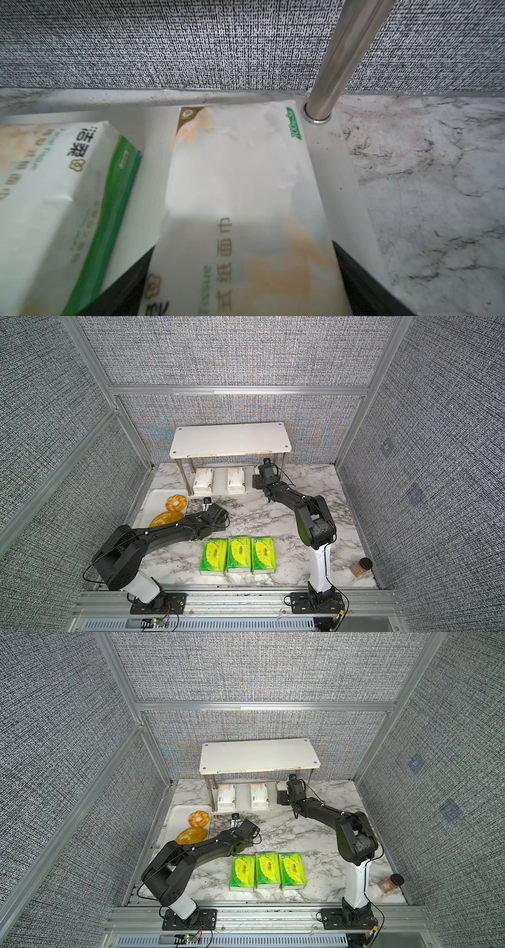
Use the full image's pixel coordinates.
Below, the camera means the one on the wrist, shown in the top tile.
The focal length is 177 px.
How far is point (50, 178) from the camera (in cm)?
10.6
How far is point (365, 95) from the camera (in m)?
0.28
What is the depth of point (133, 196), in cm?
15.5
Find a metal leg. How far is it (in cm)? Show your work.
Position in the image: (341, 54)
Endpoints: (327, 47), (359, 65)
Size in pixels = sqrt((359 - 327)^2 + (65 - 47)^2) = 37 px
Physical size: about 2.5 cm
Depth = focal length * physical size / size in pixels = 177 * 2.5 / 37 = 12.0 cm
